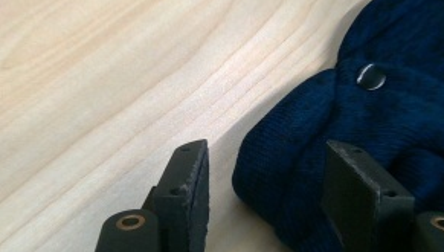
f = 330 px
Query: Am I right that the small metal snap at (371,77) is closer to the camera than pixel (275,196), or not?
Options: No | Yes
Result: No
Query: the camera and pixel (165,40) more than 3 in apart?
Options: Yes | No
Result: Yes
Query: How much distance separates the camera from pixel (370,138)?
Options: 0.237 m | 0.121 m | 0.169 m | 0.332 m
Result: 0.121 m
